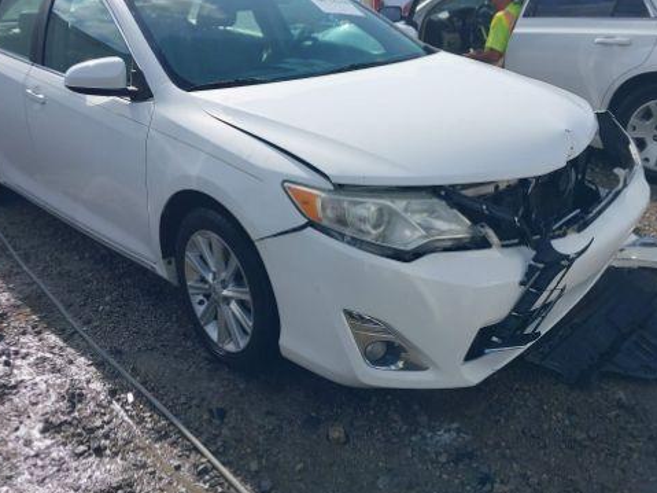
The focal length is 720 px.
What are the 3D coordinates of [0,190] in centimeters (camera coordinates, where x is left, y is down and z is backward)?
(234, -40, -512)

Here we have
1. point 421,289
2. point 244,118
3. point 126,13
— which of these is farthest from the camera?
point 126,13

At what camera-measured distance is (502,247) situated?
2.49 m

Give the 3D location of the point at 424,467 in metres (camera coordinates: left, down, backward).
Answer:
(-0.35, 0.79, -2.61)

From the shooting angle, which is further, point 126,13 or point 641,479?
point 126,13

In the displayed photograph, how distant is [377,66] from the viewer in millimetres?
3527

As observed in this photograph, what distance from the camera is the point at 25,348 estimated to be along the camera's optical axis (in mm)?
3455

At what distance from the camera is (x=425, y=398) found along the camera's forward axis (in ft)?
9.63

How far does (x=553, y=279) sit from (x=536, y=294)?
8 centimetres

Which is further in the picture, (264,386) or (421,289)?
(264,386)

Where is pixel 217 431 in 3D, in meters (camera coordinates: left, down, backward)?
(0.43, 0.72, -2.82)

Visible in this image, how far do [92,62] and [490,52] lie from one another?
3.91 metres

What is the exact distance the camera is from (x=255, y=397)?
299cm

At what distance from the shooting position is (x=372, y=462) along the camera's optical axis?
8.66 feet

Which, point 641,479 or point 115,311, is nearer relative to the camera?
point 641,479

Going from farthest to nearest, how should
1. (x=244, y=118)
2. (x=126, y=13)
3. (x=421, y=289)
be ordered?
(x=126, y=13)
(x=244, y=118)
(x=421, y=289)

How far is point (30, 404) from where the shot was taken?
3.05 m

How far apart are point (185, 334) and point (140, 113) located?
3.56 feet

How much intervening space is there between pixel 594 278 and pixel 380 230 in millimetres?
1125

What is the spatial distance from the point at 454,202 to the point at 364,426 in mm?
974

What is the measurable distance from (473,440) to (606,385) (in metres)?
0.68

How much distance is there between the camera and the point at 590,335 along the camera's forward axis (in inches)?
124

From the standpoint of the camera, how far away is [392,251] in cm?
237
